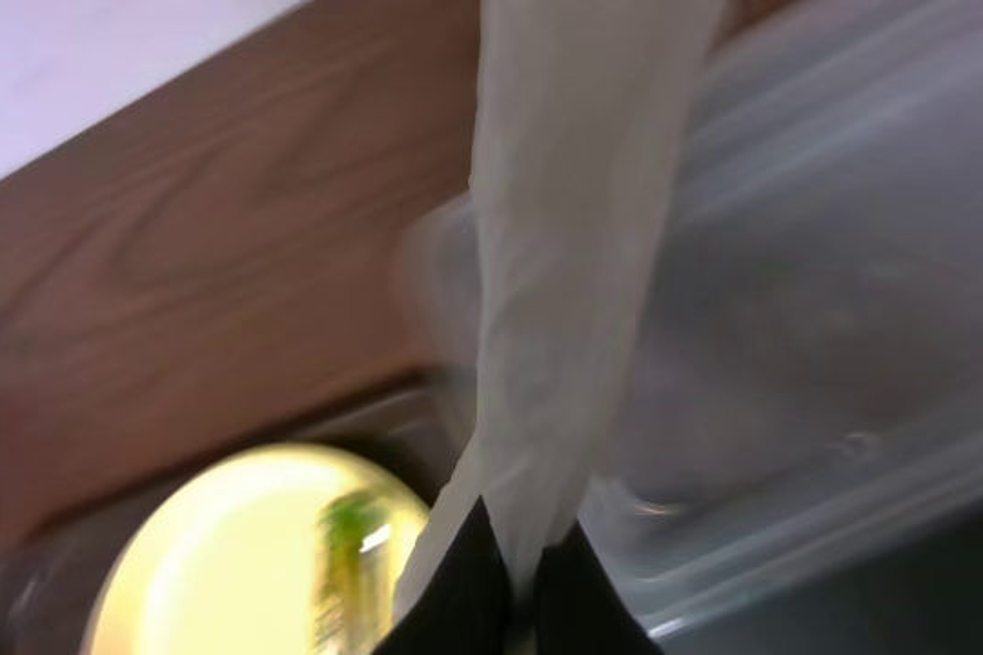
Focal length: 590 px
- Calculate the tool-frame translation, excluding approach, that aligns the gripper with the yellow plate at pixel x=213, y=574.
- Left: 0.143 metres; down: 0.151 metres
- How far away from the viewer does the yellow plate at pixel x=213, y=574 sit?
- 0.277 metres
